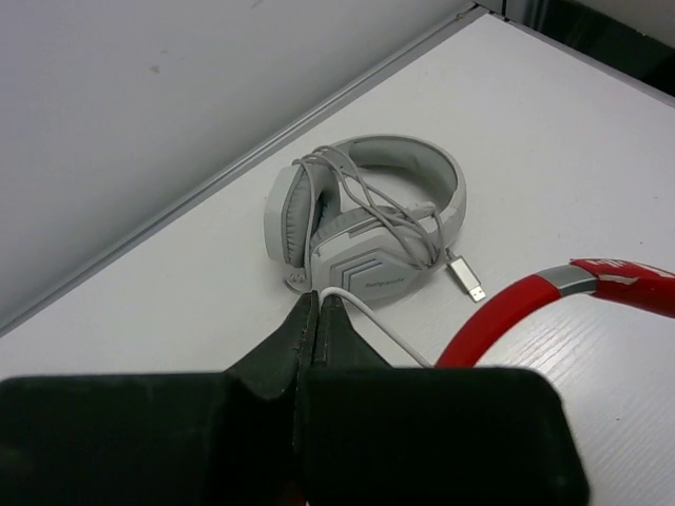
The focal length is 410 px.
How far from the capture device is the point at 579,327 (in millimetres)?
370

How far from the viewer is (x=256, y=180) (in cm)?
52.8

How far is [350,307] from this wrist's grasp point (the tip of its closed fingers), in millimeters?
275

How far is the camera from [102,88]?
17.16 inches

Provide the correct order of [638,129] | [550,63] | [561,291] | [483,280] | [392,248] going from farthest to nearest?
[550,63] > [638,129] > [483,280] > [392,248] > [561,291]

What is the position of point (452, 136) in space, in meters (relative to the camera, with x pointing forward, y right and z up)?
(0.503, 0.136, 0.143)

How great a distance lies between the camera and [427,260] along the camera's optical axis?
14.88 inches

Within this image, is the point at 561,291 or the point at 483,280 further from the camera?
the point at 483,280

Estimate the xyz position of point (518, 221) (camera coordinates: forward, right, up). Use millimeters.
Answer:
(431, 185, 33)

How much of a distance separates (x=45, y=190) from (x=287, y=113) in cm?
31.7

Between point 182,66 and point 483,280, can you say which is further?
point 182,66

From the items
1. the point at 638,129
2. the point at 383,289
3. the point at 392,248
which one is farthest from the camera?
the point at 638,129

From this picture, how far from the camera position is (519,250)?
1.364ft

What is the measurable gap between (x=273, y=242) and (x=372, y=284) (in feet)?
0.327

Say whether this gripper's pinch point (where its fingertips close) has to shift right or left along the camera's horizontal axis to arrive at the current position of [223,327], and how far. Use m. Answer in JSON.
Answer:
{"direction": "left", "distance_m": 0.119}

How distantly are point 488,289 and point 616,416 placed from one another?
0.144m

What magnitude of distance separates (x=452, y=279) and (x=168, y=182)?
0.390 meters

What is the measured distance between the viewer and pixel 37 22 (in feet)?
1.218

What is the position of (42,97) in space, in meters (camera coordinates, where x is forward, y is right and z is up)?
(0.409, -0.299, 0.156)

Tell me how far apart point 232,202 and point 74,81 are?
0.665 feet

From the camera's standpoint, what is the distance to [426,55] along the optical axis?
585 mm

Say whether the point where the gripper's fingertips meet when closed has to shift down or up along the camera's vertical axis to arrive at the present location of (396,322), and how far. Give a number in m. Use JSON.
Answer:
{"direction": "down", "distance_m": 0.049}

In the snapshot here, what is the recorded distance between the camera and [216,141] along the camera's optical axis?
21.91 inches

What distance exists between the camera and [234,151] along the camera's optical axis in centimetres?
58.1

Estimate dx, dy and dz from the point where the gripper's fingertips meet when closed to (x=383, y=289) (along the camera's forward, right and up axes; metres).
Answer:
(0.234, 0.045, -0.015)

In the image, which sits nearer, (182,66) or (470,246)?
(470,246)
